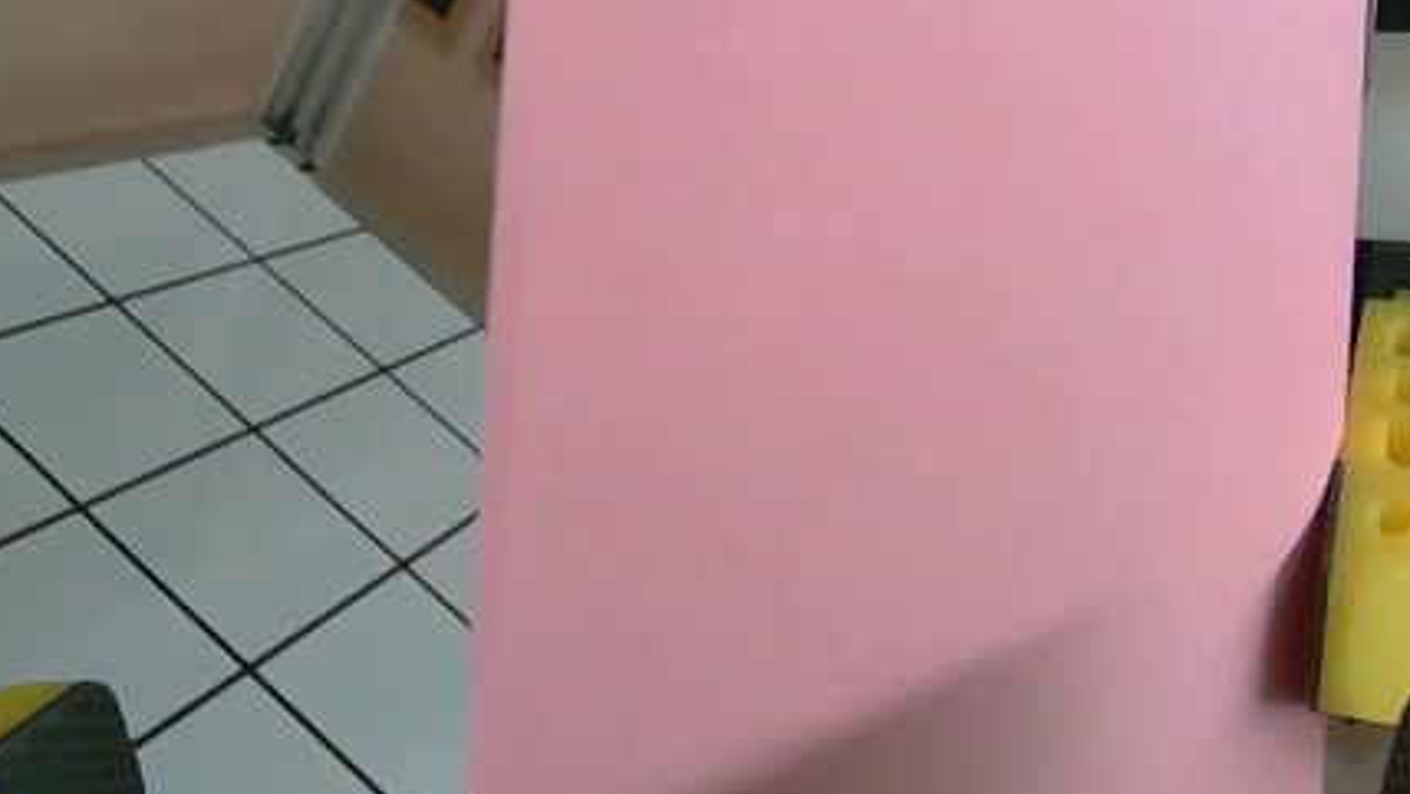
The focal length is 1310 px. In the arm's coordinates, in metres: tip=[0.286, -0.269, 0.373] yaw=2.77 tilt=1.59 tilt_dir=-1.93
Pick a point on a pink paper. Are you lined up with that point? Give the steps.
Pink paper: at (933, 57)
Going straight down, the gripper lands at: (744, 767)
Error right in the picture ≈ -0.009 m, ignoring height (the point only appears right of the landing spot because of the viewpoint)
Error up in the picture ≈ 0.024 m
Picture right, in the arm's axes = (cos(yaw), sin(yaw)) = (cos(2.77), sin(2.77)) = (-0.932, 0.363)
Picture up, in the arm's axes = (-sin(yaw), cos(yaw)) = (-0.363, -0.932)
Move = error right × picture right + error up × picture up = -0.009 × (-0.932, 0.363) + 0.024 × (-0.363, -0.932) = (0.000, -0.026) m
Target = tip + move = (0.286, -0.269) + (0.000, -0.026) = (0.286, -0.295) m
Length of the move = √(0.000² + (-0.026)²) = 0.026 m
Lined up (within 0.02 m)? 0.026 ≥ 0.02, so no
